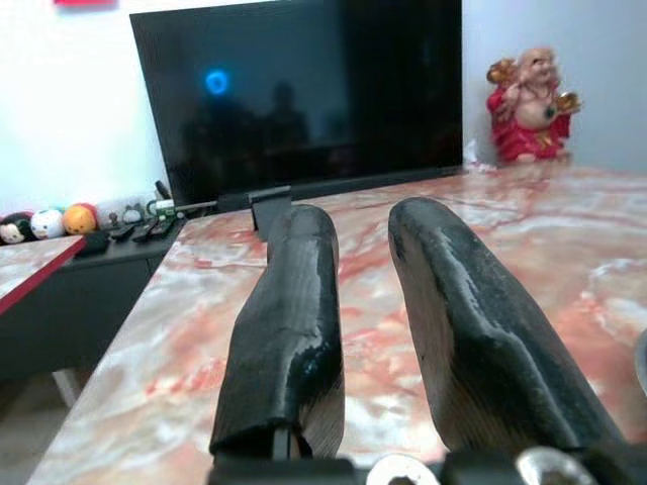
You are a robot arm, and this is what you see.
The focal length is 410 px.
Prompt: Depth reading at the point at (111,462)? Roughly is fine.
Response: Roughly 28 centimeters from the viewpoint.

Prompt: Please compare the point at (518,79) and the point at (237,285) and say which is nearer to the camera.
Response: The point at (237,285) is nearer.

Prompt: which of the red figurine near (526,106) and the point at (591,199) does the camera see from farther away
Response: My answer is the red figurine near (526,106).

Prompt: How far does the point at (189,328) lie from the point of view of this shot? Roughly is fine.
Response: 44 centimeters, roughly.

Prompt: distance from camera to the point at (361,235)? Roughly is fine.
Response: Maybe 65 centimeters.

